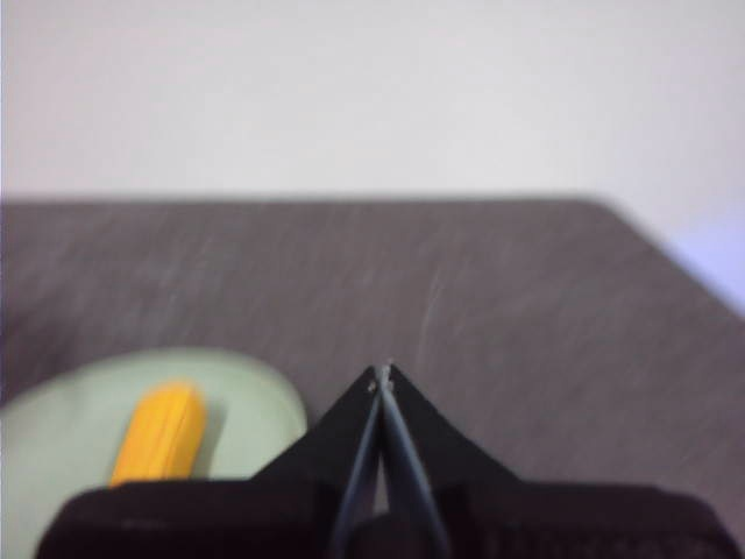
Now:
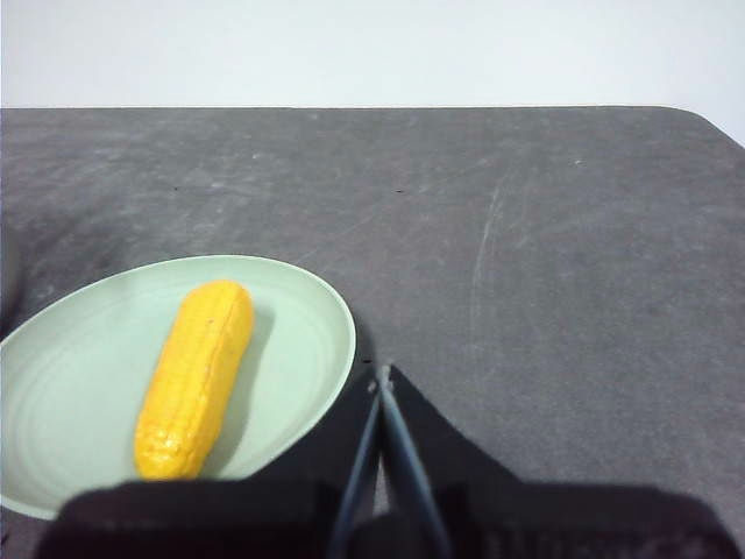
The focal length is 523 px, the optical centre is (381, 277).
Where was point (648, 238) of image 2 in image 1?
[570, 322]
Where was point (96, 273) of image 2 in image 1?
[48, 367]
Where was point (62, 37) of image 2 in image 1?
[12, 132]
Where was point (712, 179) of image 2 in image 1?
[623, 266]
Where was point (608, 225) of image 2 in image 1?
[534, 310]
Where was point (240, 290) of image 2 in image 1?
[193, 388]
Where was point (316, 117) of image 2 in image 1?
[264, 207]
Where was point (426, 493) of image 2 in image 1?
on the gripper
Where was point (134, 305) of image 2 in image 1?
[85, 405]
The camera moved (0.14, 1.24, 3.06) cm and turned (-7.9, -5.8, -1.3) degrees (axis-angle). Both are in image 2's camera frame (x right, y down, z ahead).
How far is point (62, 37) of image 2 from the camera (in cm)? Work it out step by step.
In image 1: (12, 132)
Lens distortion: small
Without the rotation = (12, 132) rotated by (7.9, 5.8, 1.3) degrees = (75, 55)
Shift in y = 55 - 37 = 18 px
Pixels from centre = 55 - 277 = -222 px
Depth = (focal length × move down - pixels from centre × move ahead) / shift = (523 × 1.24 - (-222) × 3.06) / 18 = (648.52 - (-679.32)) / 18 = 1327.84 / 18 = 73.8 cm
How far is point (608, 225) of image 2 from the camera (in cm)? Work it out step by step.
In image 1: (534, 310)
Lens distortion: small
Without the rotation = (534, 310) rotated by (7.9, 5.8, 1.3) degrees = (594, 242)
Shift in y = 242 - 225 = 17 px
Pixels from centre = 242 - 277 = -35 px
Depth = (focal length × move down - pixels from centre × move ahead) / shift = (523 × 1.24 - (-35) × 3.06) / 17 = (648.52 - (-107.1)) / 17 = 755.62 / 17 = 44.4 cm
